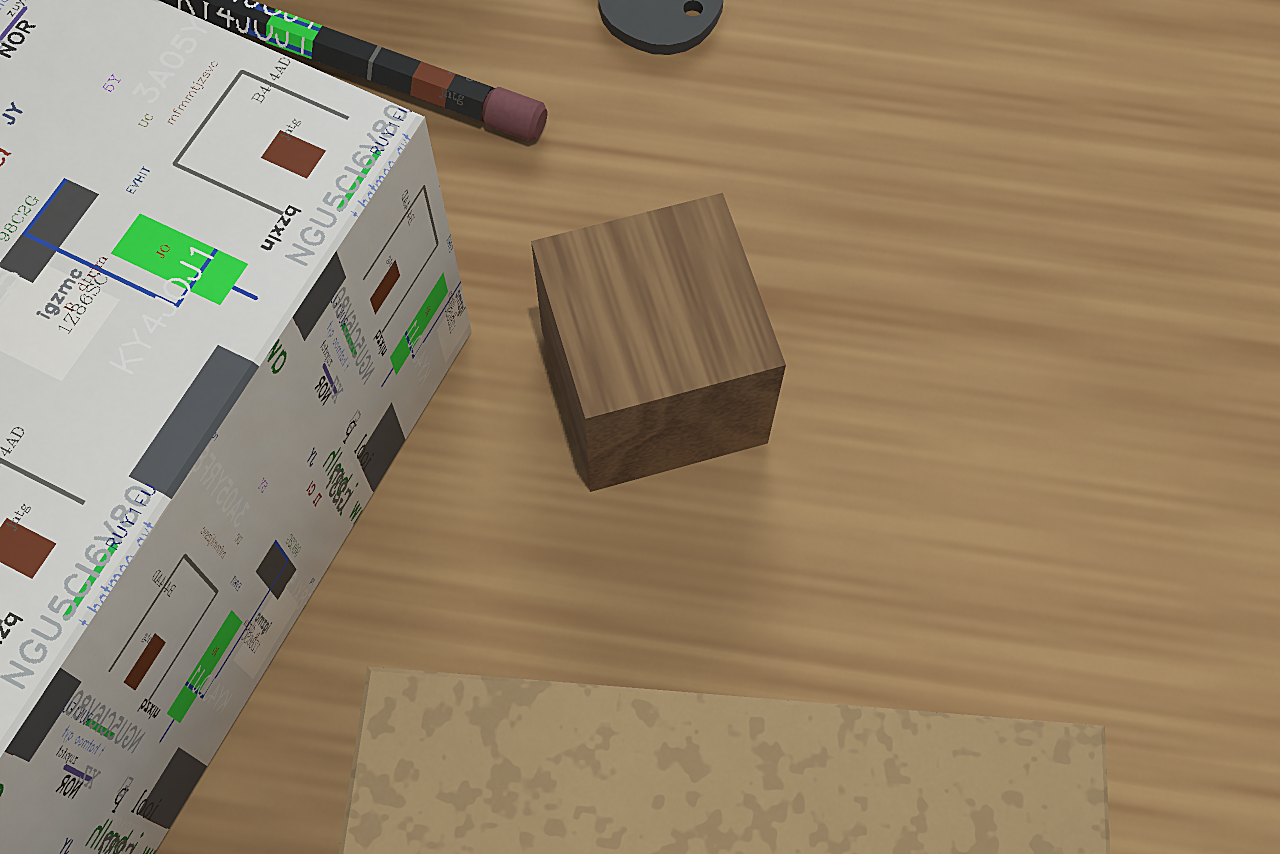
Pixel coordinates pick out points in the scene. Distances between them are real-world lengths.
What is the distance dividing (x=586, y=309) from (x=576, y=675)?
6.2 cm

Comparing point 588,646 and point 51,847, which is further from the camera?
point 588,646

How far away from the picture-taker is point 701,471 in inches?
10.44

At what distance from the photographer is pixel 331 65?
293 mm

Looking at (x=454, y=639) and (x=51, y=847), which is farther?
(x=454, y=639)

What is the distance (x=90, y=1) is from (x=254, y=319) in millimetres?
60

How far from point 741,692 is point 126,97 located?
0.134m

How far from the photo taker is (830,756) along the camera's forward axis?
0.211m

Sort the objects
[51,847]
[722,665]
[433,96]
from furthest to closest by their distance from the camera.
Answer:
[433,96] > [722,665] > [51,847]

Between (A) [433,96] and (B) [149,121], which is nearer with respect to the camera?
(B) [149,121]

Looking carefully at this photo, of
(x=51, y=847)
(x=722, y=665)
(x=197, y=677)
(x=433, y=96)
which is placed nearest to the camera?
(x=51, y=847)

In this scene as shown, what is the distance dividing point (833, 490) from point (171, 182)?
0.406 feet

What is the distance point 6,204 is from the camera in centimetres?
20.5

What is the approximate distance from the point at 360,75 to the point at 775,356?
111 mm

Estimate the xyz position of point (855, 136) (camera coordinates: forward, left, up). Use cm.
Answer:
(29.3, -4.2, 5.7)

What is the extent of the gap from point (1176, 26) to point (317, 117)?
18.5 cm

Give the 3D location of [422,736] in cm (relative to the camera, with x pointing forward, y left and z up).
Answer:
(21.2, 3.1, -4.4)

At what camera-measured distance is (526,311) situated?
0.277m

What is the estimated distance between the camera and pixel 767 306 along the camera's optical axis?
27.8 centimetres

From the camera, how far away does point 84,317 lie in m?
0.198

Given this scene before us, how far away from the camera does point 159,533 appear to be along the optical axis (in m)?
0.190

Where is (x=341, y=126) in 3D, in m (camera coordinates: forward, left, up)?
(0.210, 0.042, 0.042)

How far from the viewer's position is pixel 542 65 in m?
0.299
